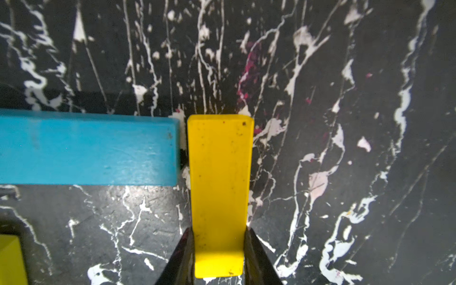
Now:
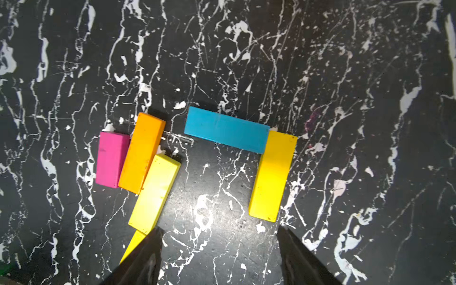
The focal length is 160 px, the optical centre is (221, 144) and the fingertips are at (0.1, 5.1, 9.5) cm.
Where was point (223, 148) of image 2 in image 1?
[88, 186]
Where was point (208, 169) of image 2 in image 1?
[80, 228]
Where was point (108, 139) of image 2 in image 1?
out of view
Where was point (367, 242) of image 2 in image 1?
[363, 241]
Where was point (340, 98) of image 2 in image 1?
[301, 6]
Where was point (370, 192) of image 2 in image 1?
[366, 176]
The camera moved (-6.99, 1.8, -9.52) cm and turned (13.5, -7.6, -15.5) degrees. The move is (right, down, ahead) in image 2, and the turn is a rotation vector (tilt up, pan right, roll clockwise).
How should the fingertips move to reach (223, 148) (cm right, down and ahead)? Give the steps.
In image 1: (88, 186)
Lens distortion: small
With the camera's turn undone = (88, 186) rotated by (-13.5, 7.6, 15.5) degrees = (103, 188)
Shift in x = 103 - 223 = -120 px
Pixels from centre = 103 - 221 = -118 px
Depth = (focal length × move right - pixels from centre × move ahead) / shift = (160 × (-6.99) - (-118) × (-9.52)) / (-120) = (-1118.4 - 1123.36) / (-120) = -2241.76 / (-120) = 18.7 cm
Right of the camera = (x - centre x) × depth / focal length = (223 - 221) × 18.7 / 160 = 0.2 cm
Down from the camera = (y - centre y) × depth / focal length = (148 - 144) × 18.7 / 160 = 0.5 cm
From the fingertips = (right, down, depth) - fingertips = (0.2, 0.5, 18.7) - (0.1, 5.1, 9.5) = (0.1, -4.6, 9.2) cm
Would the fingertips close on that exact spot? no
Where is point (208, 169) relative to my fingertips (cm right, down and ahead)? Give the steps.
In image 1: (80, 228)
Lens distortion: small
With the camera's turn undone = (80, 228) rotated by (-13.5, 7.6, 15.5) degrees = (78, 228)
Shift in x = 78 - 208 = -130 px
Pixels from centre = 78 - 221 = -143 px
Depth = (focal length × move right - pixels from centre × move ahead) / shift = (160 × (-6.99) - (-143) × (-9.52)) / (-130) = (-1118.4 - 1361.36) / (-130) = -2479.76 / (-130) = 19.1 cm
Right of the camera ≈ -1.5 cm
Down from the camera ≈ 2.8 cm
From the fingertips = (right, down, depth) - fingertips = (-1.5, 2.8, 19.1) - (0.1, 5.1, 9.5) = (-1.6, -2.3, 9.6) cm
Would the fingertips close on that exact spot? no
